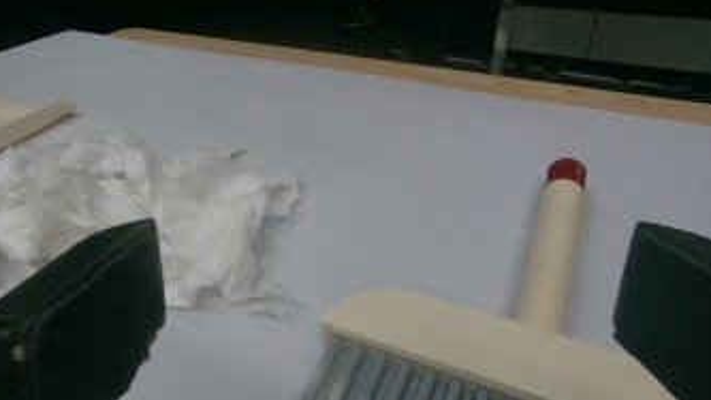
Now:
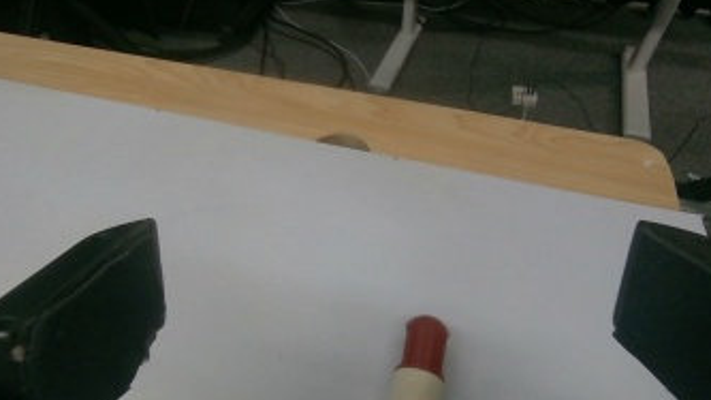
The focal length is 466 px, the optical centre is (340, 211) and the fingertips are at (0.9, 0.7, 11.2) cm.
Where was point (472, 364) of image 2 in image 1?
[608, 199]
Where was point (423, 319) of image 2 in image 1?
[564, 160]
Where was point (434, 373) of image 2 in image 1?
[579, 183]
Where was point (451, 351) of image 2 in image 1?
[587, 191]
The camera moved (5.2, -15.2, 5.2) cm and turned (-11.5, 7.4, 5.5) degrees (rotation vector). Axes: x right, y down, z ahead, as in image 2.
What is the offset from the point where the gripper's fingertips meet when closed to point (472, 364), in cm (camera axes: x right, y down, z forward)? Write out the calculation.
Same point in image 1: (608, 199)
Lens distortion: small
Corrected for the turn = (608, 199) rotated by (11.5, -7.4, -5.5) degrees = (533, 85)
Disparity in y = 85 - 364 = -279 px
Pixels from centre = 85 - 211 = -126 px
Depth = (focal length * move down - pixels from centre * move ahead) / disparity = (466 * (-15.2) - (-126) * 5.2) / (-279) = (-7083.2 - (-655.2)) / (-279) = -6428 / (-279) = 23.0 cm
Right of the camera = (x - centre x) * depth / focal length = (472 - 340) * 23.0 / 466 = 6.5 cm
Down from the camera = (y - centre y) * depth / focal length = (364 - 211) * 23.0 / 466 = 7.6 cm
From the fingertips = (right, down, depth) - fingertips = (6.5, 7.6, 23.0) - (0.9, 0.7, 11.2) = (5.6, 6.9, 11.8) cm
Between the fingers? no
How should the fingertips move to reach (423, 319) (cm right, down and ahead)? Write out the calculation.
Same point in image 1: (564, 160)
Lens distortion: small
Corrected for the turn = (564, 160) rotated by (11.5, -7.4, -5.5) degrees = (492, 48)
Disparity in y = 48 - 319 = -271 px
Pixels from centre = 48 - 211 = -163 px
Depth = (focal length * move down - pixels from centre * move ahead) / disparity = (466 * (-15.2) - (-163) * 5.2) / (-271) = (-7083.2 - (-847.6)) / (-271) = -6235.6 / (-271) = 23.0 cm
Right of the camera = (x - centre x) * depth / focal length = (423 - 340) * 23.0 / 466 = 4.1 cm
Down from the camera = (y - centre y) * depth / focal length = (319 - 211) * 23.0 / 466 = 5.3 cm
From the fingertips = (right, down, depth) - fingertips = (4.1, 5.3, 23.0) - (0.9, 0.7, 11.2) = (3.2, 4.6, 11.8) cm
Between the fingers? no
